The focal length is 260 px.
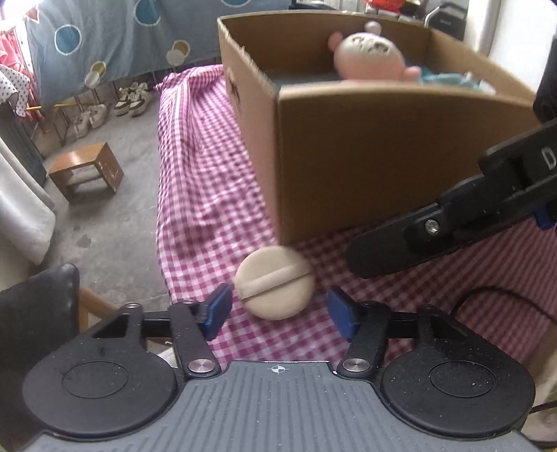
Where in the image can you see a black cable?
[488, 289]

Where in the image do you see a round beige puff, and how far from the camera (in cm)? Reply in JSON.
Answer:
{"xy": [275, 282], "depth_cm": 14.1}

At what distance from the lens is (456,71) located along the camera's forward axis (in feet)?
0.941

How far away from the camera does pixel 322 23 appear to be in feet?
0.884

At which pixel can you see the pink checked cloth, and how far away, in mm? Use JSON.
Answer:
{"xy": [209, 195], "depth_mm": 204}

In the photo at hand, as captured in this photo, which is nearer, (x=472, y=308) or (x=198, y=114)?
(x=472, y=308)

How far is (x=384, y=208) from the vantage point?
0.180 m

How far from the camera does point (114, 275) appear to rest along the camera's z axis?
26.10 inches

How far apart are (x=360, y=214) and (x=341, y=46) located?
0.233 m

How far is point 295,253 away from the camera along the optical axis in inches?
5.96

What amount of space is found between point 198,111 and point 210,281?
226 mm

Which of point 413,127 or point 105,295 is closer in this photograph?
point 413,127

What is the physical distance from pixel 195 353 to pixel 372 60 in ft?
1.061

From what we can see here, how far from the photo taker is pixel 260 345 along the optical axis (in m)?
0.140

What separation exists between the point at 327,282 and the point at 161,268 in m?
0.111

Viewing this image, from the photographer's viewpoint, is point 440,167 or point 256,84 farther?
point 440,167

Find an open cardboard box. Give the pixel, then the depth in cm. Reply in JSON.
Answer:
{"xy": [383, 156], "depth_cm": 13.2}

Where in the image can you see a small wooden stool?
[87,170]

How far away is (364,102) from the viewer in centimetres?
10.1

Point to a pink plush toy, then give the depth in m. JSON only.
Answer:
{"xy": [369, 56], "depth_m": 0.244}

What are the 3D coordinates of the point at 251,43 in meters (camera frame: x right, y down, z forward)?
(-0.035, -0.239, 0.275)

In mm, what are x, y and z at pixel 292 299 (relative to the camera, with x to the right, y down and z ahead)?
(8, 38, 139)

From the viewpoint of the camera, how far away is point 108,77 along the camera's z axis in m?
1.127
